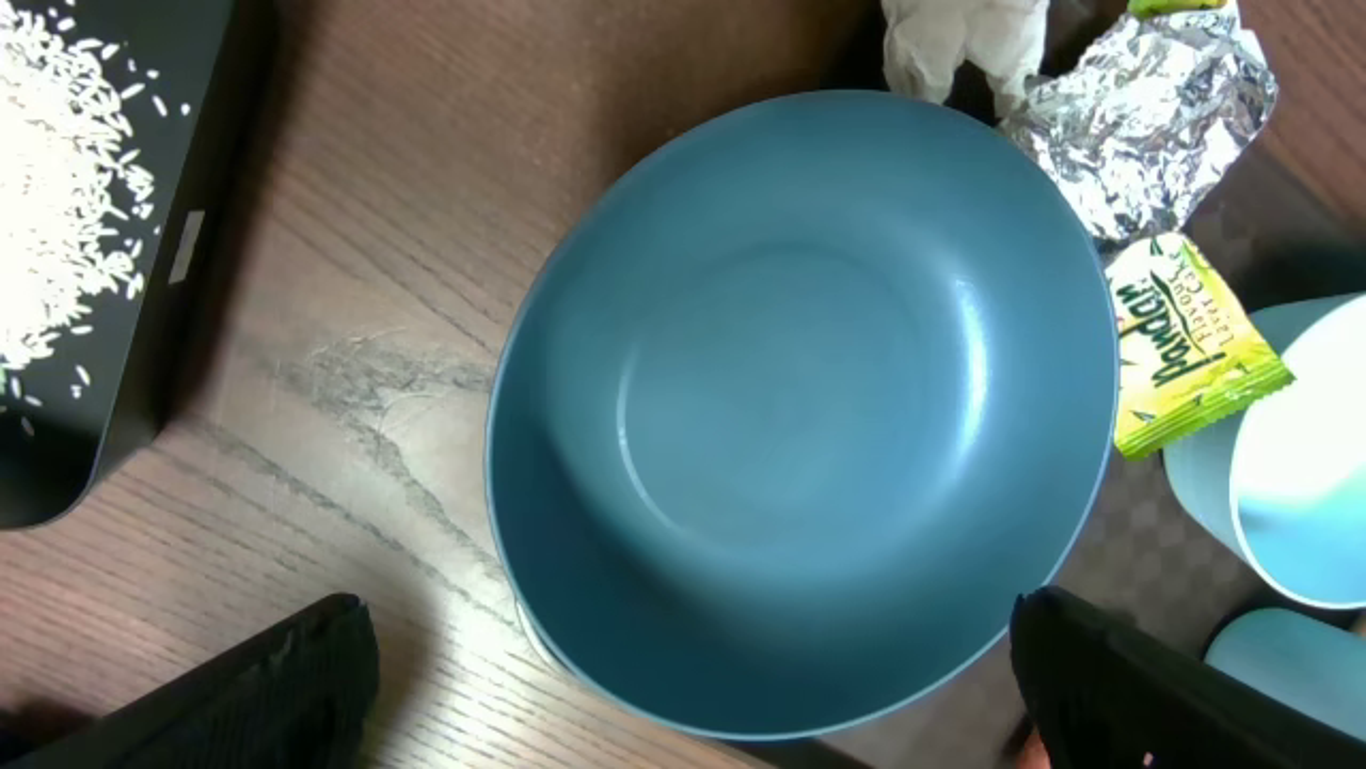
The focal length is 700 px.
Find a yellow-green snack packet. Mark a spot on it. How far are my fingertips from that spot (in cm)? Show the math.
Where the fingertips would meet: at (681, 630), depth ≈ 9.5 cm
Yellow-green snack packet: at (1202, 364), depth ≈ 23.1 cm
Ahead = object depth − fingertip depth = 23.1 − 9.5 = 13.6 cm
Right of the fingertips ≈ 17.4 cm
Down from the fingertips ≈ -4.1 cm
Distance = √(ahead² + right² + down²) = √(13.6² + 17.4² + (-4.1)²) = 22.5 cm
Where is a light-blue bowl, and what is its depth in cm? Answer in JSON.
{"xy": [803, 413], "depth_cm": 25.7}
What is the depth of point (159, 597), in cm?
24.6
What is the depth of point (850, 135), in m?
0.197
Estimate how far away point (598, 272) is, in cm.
20.6
